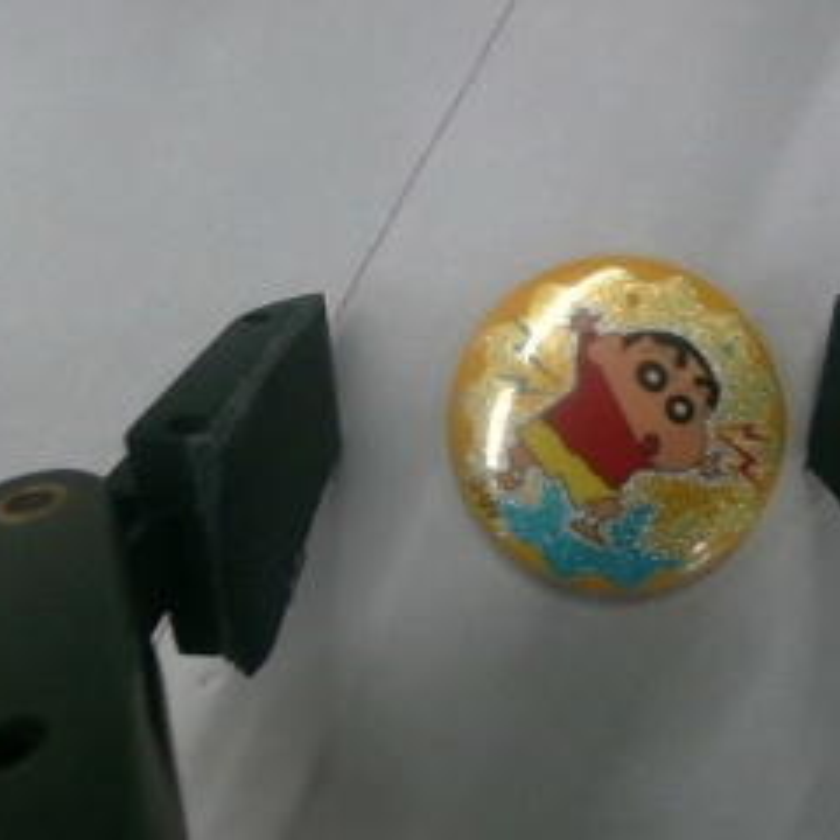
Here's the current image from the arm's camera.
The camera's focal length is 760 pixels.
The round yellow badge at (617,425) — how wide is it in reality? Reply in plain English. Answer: The breadth of the round yellow badge at (617,425) is about 4.4 cm.
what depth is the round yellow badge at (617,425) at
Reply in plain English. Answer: The estimated depth of the round yellow badge at (617,425) from the camera is 9.8 cm.
